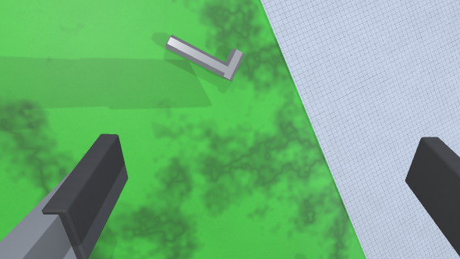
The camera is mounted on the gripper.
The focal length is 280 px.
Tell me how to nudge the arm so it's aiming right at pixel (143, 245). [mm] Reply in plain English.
It needs 54 millimetres left and 60 millimetres down.
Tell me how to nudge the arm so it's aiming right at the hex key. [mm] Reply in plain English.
It needs 25 millimetres left and 19 millimetres up.
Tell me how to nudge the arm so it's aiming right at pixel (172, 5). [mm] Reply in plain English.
It needs 40 millimetres left and 39 millimetres up.
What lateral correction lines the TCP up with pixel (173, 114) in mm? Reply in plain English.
It's 40 millimetres left.
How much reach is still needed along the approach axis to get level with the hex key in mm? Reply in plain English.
Roughly 47 millimetres.
